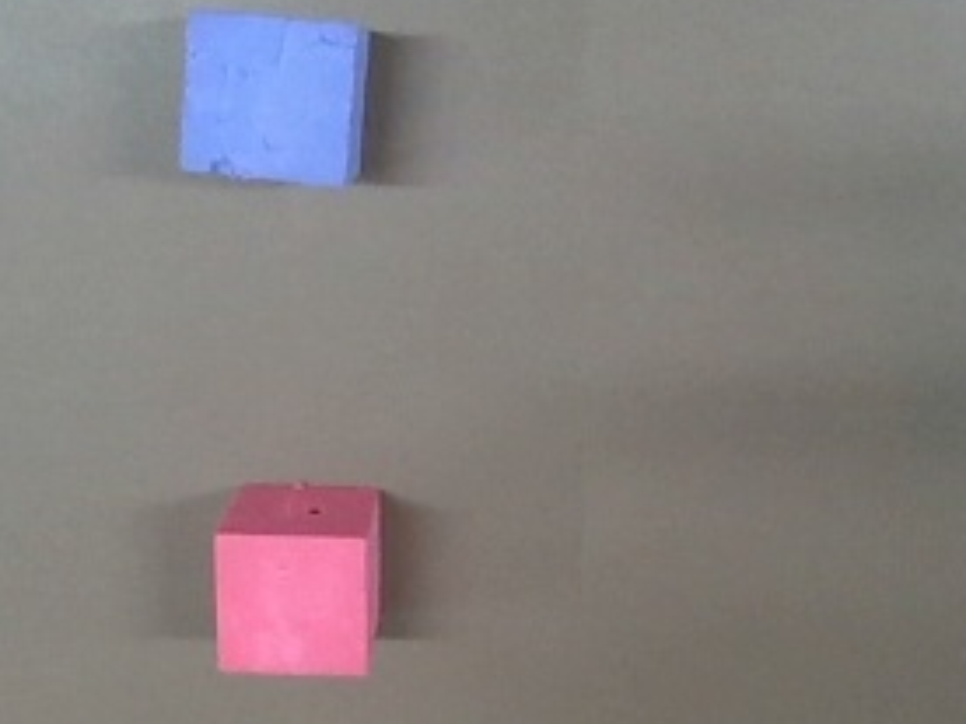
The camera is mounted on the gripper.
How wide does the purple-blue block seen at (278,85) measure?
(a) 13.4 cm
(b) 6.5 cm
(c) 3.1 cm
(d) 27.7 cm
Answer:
(b) 6.5 cm
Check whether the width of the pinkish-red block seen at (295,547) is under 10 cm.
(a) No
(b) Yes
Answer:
(b) Yes
